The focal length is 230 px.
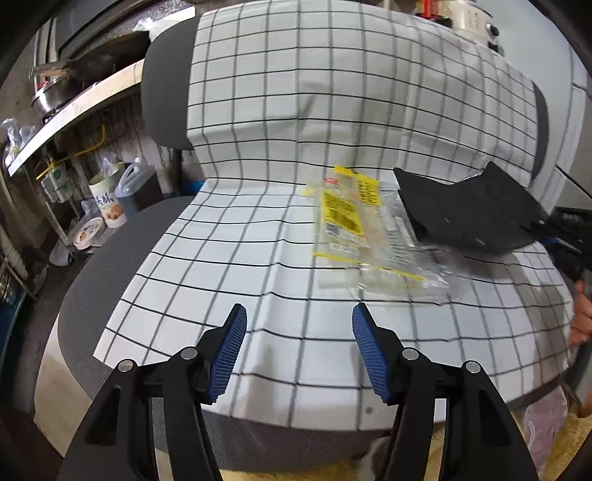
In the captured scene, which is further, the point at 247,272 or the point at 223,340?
the point at 247,272

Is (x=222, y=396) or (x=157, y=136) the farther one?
(x=157, y=136)

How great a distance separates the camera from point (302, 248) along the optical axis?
0.838ft

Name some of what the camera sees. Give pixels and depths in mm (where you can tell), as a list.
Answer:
- jug (136, 188): 673 mm
- metal bowl (48, 96)
- metal pot (470, 18)
- black bag (470, 211)
- checked cloth (258, 241): 272 mm

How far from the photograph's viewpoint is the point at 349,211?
0.256 meters

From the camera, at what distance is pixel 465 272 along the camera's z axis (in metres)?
0.217

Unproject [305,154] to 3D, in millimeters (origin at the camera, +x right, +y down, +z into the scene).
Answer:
(11, -151, 333)

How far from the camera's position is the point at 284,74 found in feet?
0.814

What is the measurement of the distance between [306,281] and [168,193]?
979 millimetres

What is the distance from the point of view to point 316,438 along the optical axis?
118 mm

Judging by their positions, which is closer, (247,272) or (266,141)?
(247,272)

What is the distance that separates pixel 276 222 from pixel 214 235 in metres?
0.085

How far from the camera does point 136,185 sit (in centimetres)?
67.5

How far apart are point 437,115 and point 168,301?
1.492 ft

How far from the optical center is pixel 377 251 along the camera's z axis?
0.220m

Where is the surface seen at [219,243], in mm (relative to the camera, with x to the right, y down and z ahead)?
(-97, -11, 273)

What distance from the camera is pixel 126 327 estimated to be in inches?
6.90

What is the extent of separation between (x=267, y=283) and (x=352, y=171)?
0.770 feet
